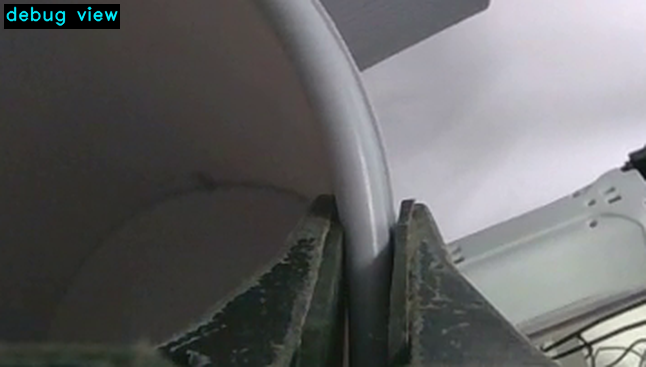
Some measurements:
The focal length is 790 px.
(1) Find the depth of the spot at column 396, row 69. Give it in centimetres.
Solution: 74
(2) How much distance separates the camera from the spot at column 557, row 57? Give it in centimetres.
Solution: 73
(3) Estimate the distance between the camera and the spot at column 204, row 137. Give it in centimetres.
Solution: 20
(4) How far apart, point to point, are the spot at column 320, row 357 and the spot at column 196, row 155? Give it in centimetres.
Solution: 13
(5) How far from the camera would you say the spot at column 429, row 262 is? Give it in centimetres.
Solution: 11
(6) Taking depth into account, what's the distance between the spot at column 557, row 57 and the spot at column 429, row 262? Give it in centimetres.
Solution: 67
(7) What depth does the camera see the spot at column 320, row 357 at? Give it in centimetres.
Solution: 8
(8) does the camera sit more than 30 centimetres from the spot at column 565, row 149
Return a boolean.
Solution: True
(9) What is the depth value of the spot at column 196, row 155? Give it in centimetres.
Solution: 20
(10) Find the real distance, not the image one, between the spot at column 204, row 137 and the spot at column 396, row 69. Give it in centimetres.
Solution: 56
